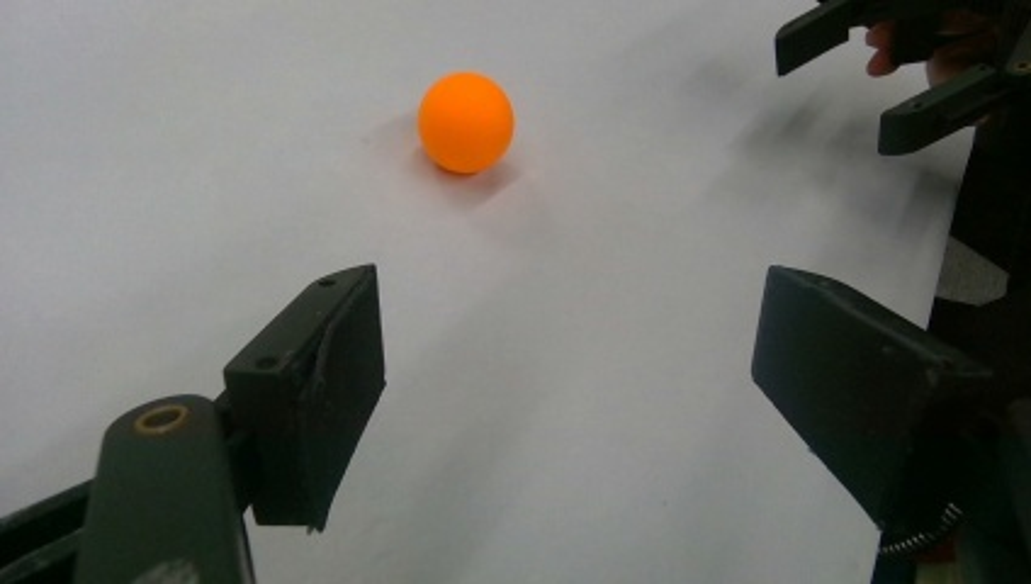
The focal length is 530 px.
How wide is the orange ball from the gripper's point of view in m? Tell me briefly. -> Close to 0.038 m.
